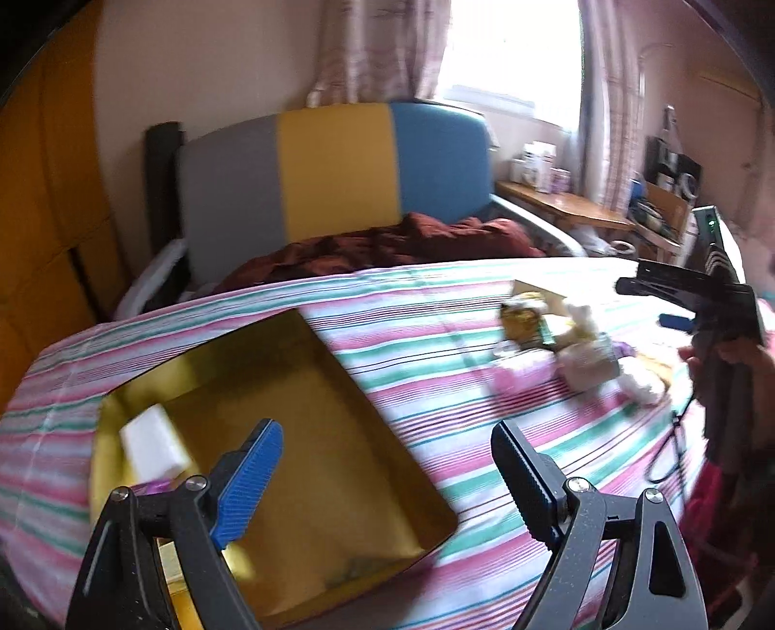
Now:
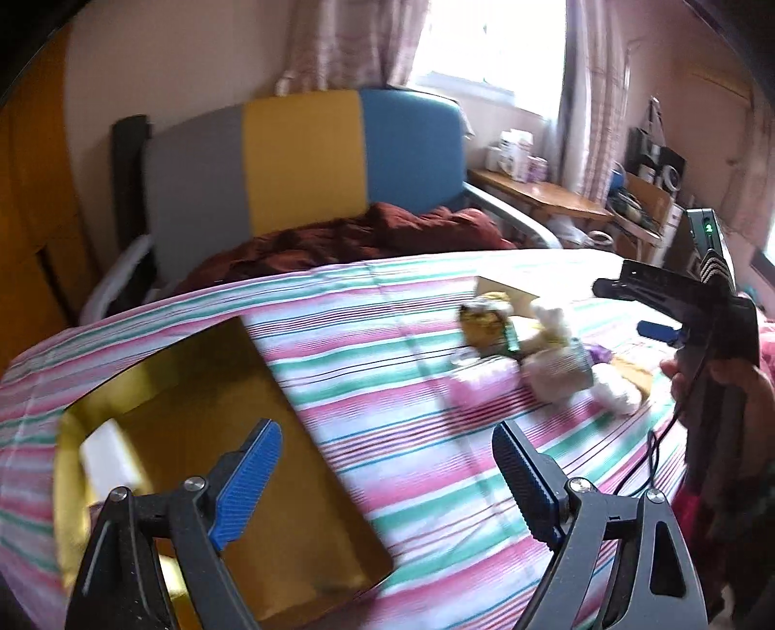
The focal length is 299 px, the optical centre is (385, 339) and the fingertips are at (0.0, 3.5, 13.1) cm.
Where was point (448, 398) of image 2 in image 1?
[492, 386]
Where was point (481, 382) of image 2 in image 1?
[523, 370]
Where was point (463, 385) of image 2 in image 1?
[507, 373]
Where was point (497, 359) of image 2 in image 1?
[535, 351]
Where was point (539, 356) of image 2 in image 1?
[572, 349]
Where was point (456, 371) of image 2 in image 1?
[500, 361]
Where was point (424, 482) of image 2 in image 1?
[475, 459]
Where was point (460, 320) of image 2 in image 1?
[500, 317]
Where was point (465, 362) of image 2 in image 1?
[507, 354]
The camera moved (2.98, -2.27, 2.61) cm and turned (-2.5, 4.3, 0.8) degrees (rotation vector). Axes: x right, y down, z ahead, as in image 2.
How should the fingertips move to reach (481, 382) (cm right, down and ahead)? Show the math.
Match in image 1: (523, 370)
Lens distortion: small
With the camera's turn undone = (523, 370) rotated by (2.5, -4.3, -0.8) degrees = (497, 354)
Parallax in y = 354 - 382 = -28 px
Pixels from centre = 354 - 339 = 15 px
Depth = (focal length * move down - pixels from centre * move ahead) / parallax = (299 * (-2.27) - 15 * 2.61) / (-28) = (-678.73 - 39.15) / (-28) = -717.88 / (-28) = 25.6 cm
Right of the camera ≈ 8.6 cm
Down from the camera ≈ 3.9 cm
Offset = (right, down, depth) - fingertips = (8.6, 3.9, 25.6) - (0.0, 3.5, 13.1) = (8.6, 0.4, 12.5) cm
Between the fingers? no
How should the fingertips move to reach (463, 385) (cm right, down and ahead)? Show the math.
Match in image 1: (507, 373)
Lens distortion: small
With the camera's turn undone = (507, 373) rotated by (2.5, -4.3, -0.8) degrees = (482, 358)
Parallax in y = 358 - 385 = -27 px
Pixels from centre = 358 - 339 = 19 px
Depth = (focal length * move down - pixels from centre * move ahead) / parallax = (299 * (-2.27) - 19 * 2.61) / (-27) = (-678.73 - 49.59) / (-27) = -728.32 / (-27) = 27.0 cm
Right of the camera ≈ 7.3 cm
Down from the camera ≈ 4.3 cm
Offset = (right, down, depth) - fingertips = (7.3, 4.3, 27.0) - (0.0, 3.5, 13.1) = (7.3, 0.8, 13.9) cm
Between the fingers? no
